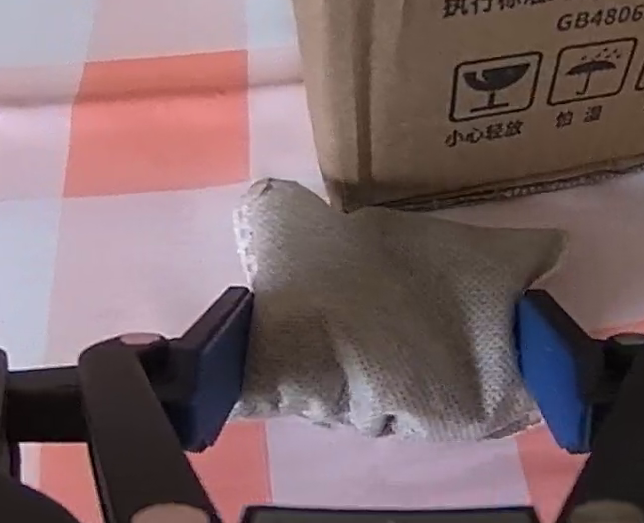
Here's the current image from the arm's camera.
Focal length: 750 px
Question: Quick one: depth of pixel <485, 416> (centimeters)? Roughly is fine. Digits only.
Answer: 15

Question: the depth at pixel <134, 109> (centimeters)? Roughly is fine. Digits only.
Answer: 22

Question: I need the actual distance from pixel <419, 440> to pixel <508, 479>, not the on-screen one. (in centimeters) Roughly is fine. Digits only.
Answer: 2

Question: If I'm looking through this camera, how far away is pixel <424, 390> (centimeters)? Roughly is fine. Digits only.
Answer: 15

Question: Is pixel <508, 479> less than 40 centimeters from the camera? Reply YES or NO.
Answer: YES.

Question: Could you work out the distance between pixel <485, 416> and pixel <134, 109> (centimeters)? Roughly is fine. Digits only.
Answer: 14

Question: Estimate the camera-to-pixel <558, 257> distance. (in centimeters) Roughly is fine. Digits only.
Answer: 16

